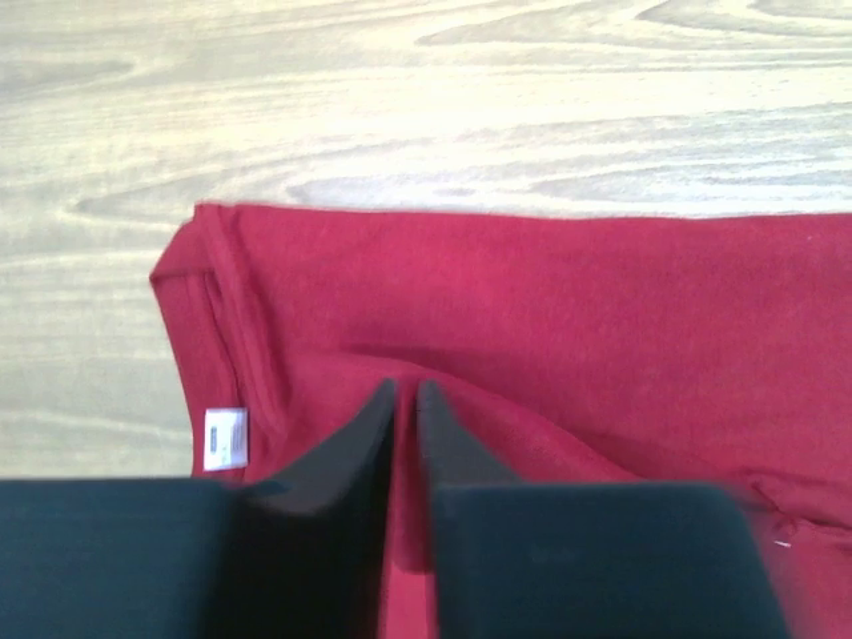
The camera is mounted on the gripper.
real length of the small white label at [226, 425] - 27 mm
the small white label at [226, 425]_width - 19 mm
